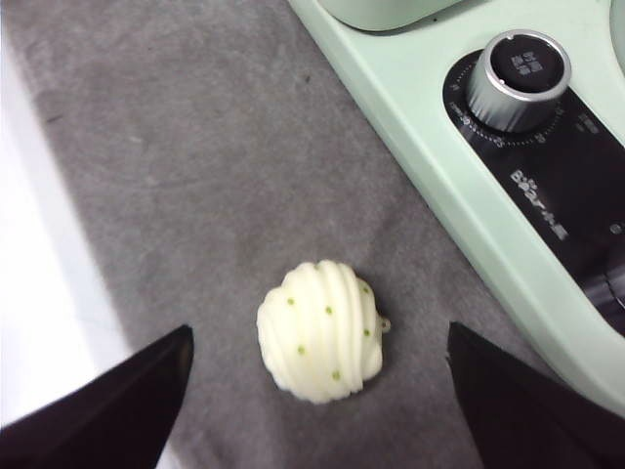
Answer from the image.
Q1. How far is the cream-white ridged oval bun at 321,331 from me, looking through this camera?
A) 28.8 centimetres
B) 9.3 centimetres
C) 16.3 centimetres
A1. C

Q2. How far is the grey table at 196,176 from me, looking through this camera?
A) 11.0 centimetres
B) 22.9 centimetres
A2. B

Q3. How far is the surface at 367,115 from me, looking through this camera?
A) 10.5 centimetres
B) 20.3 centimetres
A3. B

